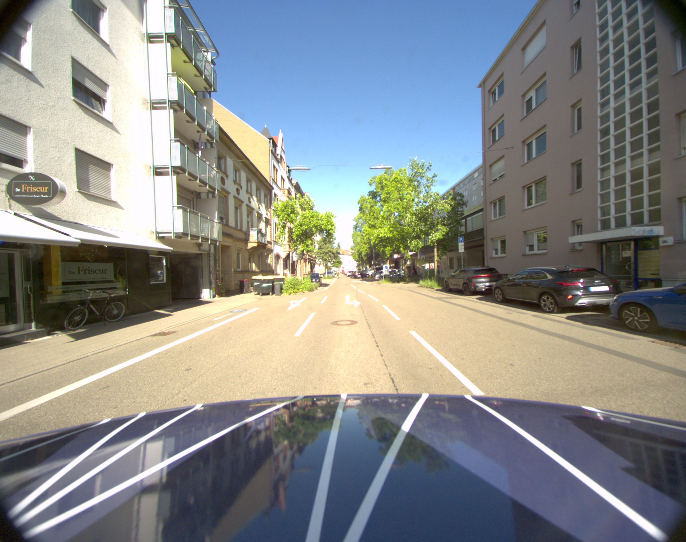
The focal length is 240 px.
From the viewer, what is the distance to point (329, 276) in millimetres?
44016

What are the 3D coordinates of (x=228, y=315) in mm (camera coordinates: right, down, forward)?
(-4928, 1771, 10246)

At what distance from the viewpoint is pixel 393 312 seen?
926 centimetres

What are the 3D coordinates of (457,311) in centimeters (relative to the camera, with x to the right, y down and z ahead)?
(427, 144, 911)

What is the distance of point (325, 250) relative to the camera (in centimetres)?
4199

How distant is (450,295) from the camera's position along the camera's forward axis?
15.0 meters

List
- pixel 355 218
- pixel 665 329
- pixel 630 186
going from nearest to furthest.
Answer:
pixel 665 329 < pixel 630 186 < pixel 355 218

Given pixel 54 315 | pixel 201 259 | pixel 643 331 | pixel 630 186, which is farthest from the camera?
pixel 201 259

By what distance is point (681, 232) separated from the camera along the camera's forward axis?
7879 mm

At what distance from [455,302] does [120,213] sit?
14368 millimetres

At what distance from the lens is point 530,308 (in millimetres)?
9299

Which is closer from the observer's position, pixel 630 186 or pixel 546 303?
pixel 546 303

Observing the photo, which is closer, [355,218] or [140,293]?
[140,293]

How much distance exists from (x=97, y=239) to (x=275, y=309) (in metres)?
6.39

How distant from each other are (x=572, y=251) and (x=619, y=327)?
280 inches

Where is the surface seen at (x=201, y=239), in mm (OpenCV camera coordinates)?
(-6854, -1654, 11542)

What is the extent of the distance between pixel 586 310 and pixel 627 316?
167 centimetres

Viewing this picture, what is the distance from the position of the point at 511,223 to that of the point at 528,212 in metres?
1.48

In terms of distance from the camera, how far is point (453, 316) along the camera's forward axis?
8332 mm

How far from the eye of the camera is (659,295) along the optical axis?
541 centimetres

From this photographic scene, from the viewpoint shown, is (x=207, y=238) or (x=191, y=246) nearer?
(x=207, y=238)

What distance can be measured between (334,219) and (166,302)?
458 inches

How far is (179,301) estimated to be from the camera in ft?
46.5
